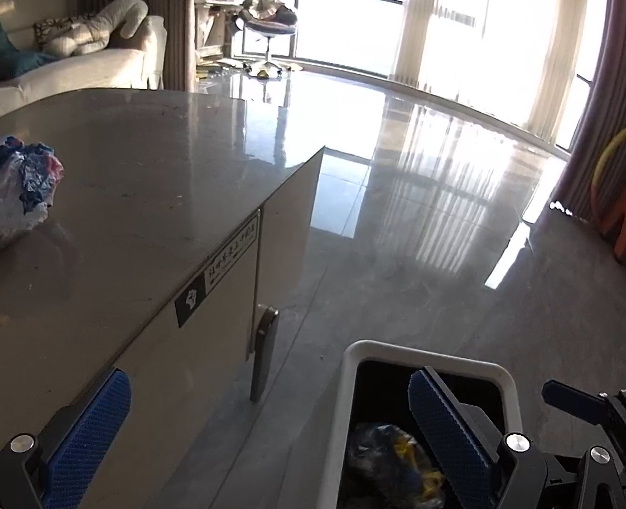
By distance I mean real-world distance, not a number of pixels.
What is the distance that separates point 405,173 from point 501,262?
606 millimetres

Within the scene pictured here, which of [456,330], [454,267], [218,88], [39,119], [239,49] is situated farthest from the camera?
[239,49]

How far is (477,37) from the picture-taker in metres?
2.55

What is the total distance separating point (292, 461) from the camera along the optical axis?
1.433 ft

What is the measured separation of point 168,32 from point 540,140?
11.130ft

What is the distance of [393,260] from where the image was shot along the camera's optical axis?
93.0 centimetres

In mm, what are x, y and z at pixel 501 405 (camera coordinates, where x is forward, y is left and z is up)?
(304, -209, -155)

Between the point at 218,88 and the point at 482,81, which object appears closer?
the point at 218,88

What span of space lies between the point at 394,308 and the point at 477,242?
1.707 ft

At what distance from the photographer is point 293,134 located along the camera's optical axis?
416 mm

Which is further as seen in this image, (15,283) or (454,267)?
(454,267)

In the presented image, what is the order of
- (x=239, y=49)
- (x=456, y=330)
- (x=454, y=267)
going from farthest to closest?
(x=239, y=49), (x=454, y=267), (x=456, y=330)

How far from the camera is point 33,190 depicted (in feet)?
0.54

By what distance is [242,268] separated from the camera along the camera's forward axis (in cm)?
29.4

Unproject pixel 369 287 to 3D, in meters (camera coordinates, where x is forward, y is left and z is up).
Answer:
(0.830, -0.138, -0.078)

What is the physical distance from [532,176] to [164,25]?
100.19 inches

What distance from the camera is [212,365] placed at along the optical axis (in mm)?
304

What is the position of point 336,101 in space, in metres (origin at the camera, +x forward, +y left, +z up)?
(2.337, -0.194, 1.118)

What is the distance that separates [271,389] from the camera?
57.8 centimetres

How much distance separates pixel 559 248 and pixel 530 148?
202.8 centimetres

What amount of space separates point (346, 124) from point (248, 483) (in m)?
1.86

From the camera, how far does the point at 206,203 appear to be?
10.27 inches

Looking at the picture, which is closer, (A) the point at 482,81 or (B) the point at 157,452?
(B) the point at 157,452
